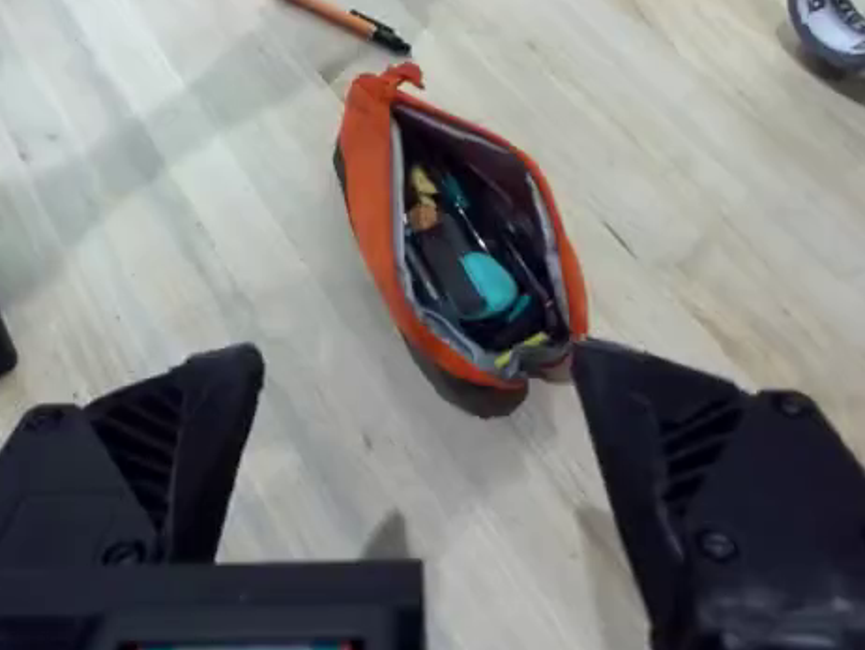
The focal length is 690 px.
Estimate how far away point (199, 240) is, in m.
0.485
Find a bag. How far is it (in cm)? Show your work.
Pixel: (455, 223)
Edges: (395, 68), (522, 387)
Size in pixels = √((522 − 395)² + (387 − 68)²) = 343 px
Actual size ≈ 20.6 cm
Depth = focal length × actual size / size in pixels = 690 × 20.6 / 343 = 41.4 cm
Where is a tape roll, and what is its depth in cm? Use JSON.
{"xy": [856, 44], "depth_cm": 46.2}
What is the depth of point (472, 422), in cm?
41.6
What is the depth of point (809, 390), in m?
0.403
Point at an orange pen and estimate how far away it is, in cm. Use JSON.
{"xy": [352, 19], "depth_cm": 54.1}
